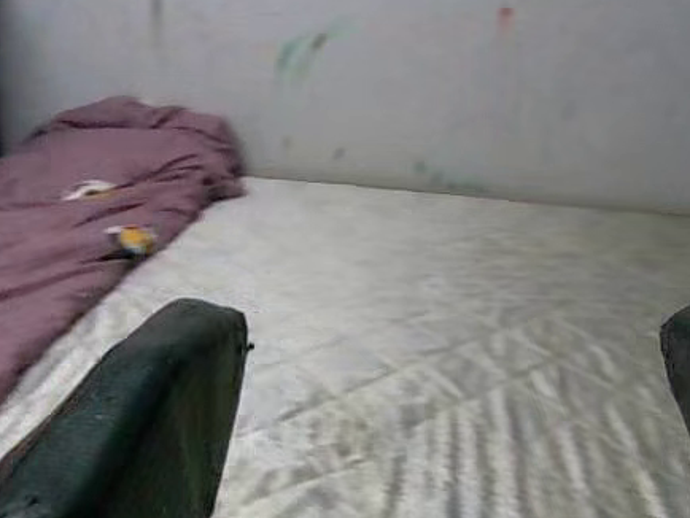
Which object, point <682, 506> or point <596, 305>, has more distance to the camera?
point <596, 305>

Which object, point <221, 143> or point <393, 344>, has more distance to the camera?
point <221, 143>

From where this photo was taken, how far away is point <197, 170> (meters)? Round it.
1.3

